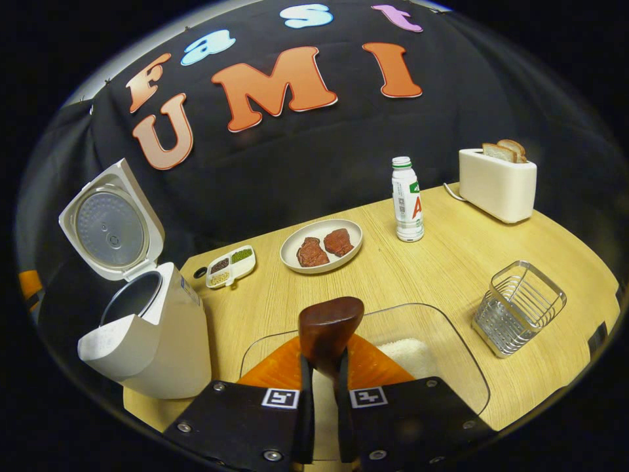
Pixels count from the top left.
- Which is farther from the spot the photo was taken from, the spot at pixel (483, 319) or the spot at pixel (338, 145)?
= spot at pixel (338, 145)
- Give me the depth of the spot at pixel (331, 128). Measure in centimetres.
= 56.1
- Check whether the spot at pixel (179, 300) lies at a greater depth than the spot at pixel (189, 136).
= No
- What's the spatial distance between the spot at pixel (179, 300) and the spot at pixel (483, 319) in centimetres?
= 43.6
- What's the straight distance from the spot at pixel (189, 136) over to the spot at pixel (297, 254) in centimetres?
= 58.4
